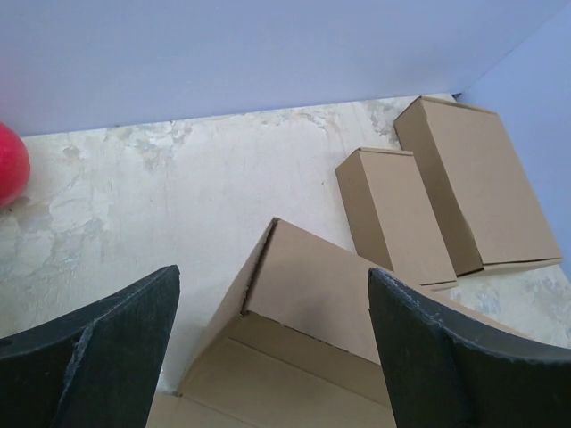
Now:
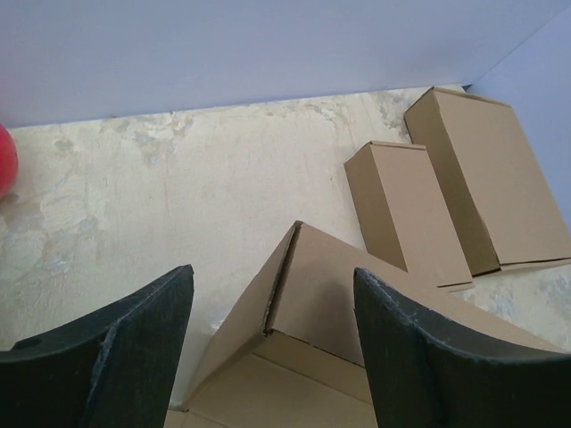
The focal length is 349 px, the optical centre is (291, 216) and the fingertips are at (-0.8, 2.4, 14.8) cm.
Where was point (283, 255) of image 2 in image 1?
[260, 248]
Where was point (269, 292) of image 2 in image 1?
[247, 279]
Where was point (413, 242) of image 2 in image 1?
[399, 243]
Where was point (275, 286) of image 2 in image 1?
[252, 274]
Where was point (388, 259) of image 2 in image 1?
[374, 259]
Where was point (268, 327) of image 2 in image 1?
[244, 309]
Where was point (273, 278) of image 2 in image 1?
[251, 267]
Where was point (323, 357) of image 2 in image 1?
[297, 337]
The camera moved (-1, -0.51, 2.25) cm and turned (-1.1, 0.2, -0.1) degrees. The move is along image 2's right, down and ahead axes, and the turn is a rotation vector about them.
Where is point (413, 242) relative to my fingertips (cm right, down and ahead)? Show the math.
In image 1: (399, 243)
Lens distortion: small
With the camera's turn undone = (399, 243) rotated by (1.1, -0.2, 0.1) degrees = (397, 236)
Shift in x = 397 − 413 = -16 px
Pixels from centre = 397 − 291 = 106 px
Depth = (focal length × move right − pixels from centre × move ahead) / shift = (349 × (-1) − 106 × 2.25) / (-16) = (-349 − 238.5) / (-16) = -587.5 / (-16) = 36.7 cm
Right of the camera = (x − centre x) × depth / focal length = (413 − 291) × 36.7 / 349 = 12.8 cm
Down from the camera = (y − centre y) × depth / focal length = (242 − 216) × 36.7 / 349 = 2.7 cm
From the fingertips = (right, down, depth) − fingertips = (12.8, 2.7, 36.7) − (-0.8, 2.4, 14.8) = (13.6, 0.3, 21.9) cm
Is that point where the fingertips would close? no
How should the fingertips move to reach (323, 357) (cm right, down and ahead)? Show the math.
In image 1: (297, 337)
Lens distortion: small
With the camera's turn undone = (297, 337) rotated by (1.1, -0.2, 0.1) degrees = (296, 330)
Shift in x = 296 − 323 = -27 px
Pixels from centre = 296 − 291 = 5 px
Depth = (focal length × move right − pixels from centre × move ahead) / shift = (349 × (-1) − 5 × 2.25) / (-27) = (-349 − 11.25) / (-27) = -360.25 / (-27) = 13.3 cm
Right of the camera = (x − centre x) × depth / focal length = (323 − 291) × 13.3 / 349 = 1.2 cm
Down from the camera = (y − centre y) × depth / focal length = (357 − 216) × 13.3 / 349 = 5.4 cm
From the fingertips = (right, down, depth) − fingertips = (1.2, 5.4, 13.3) − (-0.8, 2.4, 14.8) = (2.0, 3.0, -1.5) cm
Is that point where the fingertips would close? maybe
